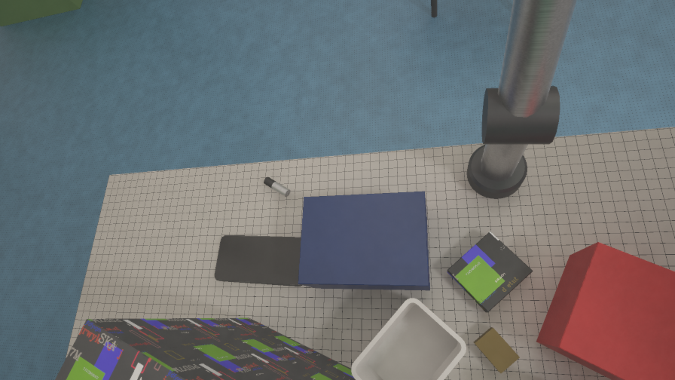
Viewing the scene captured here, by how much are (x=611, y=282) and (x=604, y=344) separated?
65 mm

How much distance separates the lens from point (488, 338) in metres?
0.469

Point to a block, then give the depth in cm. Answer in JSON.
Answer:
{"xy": [496, 350], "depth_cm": 46.3}

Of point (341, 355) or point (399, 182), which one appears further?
point (399, 182)

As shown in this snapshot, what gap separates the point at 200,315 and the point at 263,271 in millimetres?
132

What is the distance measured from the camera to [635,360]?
36.6 centimetres

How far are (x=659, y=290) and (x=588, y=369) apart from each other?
0.140 meters

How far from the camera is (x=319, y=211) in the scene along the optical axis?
518 millimetres

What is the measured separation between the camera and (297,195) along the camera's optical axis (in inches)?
24.80

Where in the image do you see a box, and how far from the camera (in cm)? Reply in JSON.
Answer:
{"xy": [489, 271], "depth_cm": 49.0}

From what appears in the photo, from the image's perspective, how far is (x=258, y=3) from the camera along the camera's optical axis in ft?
6.871

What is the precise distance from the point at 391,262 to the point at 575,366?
26.0 cm

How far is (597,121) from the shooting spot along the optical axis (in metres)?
1.416

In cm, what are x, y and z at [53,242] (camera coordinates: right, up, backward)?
(-148.2, -27.4, -191.5)

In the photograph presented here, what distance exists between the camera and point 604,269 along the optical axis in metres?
0.398

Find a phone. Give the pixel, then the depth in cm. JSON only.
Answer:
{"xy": [258, 259], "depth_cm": 60.2}

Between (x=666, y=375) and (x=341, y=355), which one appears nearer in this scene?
(x=666, y=375)

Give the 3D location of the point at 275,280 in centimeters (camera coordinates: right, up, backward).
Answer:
(-9.9, -14.3, -58.3)

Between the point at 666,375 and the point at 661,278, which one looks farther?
the point at 661,278

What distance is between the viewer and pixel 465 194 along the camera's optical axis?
55.9 cm
